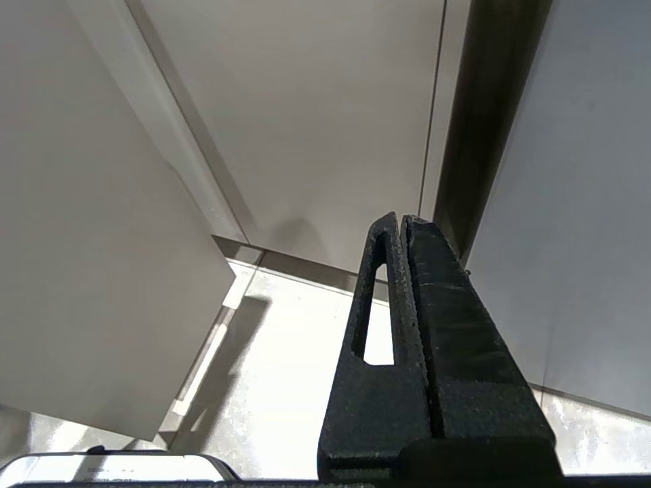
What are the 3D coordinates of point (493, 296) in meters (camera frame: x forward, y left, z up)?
(0.501, -0.200, -0.062)

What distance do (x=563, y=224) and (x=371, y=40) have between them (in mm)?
231

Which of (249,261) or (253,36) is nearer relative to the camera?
(253,36)

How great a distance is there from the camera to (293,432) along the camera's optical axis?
796 mm

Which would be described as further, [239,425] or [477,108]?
[239,425]

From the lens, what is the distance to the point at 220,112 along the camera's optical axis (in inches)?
21.27

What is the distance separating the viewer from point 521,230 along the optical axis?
1.258 feet

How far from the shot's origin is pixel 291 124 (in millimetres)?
510

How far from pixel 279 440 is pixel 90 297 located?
44.7 cm

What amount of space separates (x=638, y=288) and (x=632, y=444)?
463mm

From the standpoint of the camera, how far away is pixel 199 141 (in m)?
0.61

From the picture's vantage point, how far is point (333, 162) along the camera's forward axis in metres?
0.54

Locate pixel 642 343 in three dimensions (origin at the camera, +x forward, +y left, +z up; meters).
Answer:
(0.457, -0.359, -0.113)

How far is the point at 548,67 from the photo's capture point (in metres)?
0.25

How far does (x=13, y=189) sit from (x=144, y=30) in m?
0.21

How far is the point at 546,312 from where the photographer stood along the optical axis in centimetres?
48.2

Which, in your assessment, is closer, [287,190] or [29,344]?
[29,344]

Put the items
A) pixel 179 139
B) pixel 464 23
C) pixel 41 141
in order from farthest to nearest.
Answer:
pixel 179 139 → pixel 41 141 → pixel 464 23

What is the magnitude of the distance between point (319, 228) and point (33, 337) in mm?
383

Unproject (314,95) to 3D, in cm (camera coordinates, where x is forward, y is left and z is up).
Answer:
(45.9, 1.0, 15.5)

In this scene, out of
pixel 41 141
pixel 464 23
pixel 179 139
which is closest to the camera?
pixel 464 23

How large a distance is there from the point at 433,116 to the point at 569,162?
0.15 metres

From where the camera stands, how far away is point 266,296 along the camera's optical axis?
0.91m
